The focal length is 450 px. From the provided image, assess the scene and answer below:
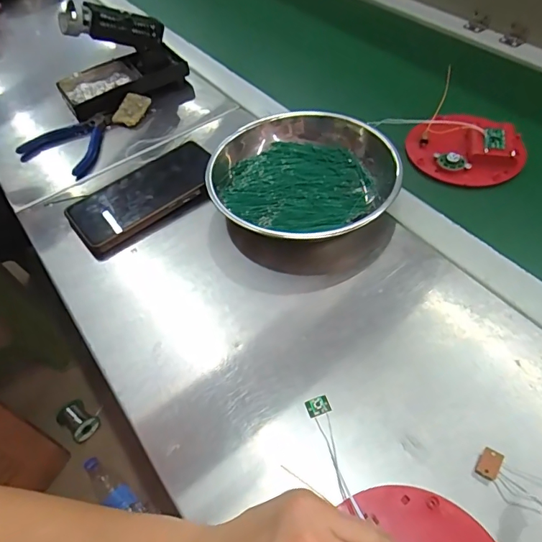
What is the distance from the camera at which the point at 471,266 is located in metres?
0.408

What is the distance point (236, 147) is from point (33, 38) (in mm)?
822

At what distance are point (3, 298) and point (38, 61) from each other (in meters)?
0.649

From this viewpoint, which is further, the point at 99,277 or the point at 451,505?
the point at 99,277

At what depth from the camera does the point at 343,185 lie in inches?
18.62

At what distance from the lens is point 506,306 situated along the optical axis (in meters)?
0.380

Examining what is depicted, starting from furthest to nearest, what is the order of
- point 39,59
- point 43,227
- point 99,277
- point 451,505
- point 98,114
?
point 39,59
point 98,114
point 43,227
point 99,277
point 451,505

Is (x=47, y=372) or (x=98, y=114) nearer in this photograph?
(x=98, y=114)

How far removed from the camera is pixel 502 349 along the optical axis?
0.355 meters

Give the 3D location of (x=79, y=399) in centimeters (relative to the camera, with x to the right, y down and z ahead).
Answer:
(-48.1, 32.2, 113.8)

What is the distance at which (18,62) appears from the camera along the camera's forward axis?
3.422 feet

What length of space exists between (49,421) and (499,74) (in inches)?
51.62

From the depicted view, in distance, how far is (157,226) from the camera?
47.0cm

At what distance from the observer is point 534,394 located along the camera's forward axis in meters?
0.332

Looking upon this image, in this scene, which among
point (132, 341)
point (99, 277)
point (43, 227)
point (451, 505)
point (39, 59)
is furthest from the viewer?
point (39, 59)

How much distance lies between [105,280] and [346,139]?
0.913ft

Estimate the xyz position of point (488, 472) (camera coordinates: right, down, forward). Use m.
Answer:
(0.142, 0.131, 0.296)

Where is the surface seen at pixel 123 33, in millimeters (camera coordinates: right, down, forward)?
(-197, -317, 604)

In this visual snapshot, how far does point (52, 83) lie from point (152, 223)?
85.5cm

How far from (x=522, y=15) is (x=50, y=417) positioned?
4.571 feet

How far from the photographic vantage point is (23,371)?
113.8 cm

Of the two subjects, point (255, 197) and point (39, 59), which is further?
point (39, 59)

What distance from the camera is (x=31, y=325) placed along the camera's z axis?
131.0cm
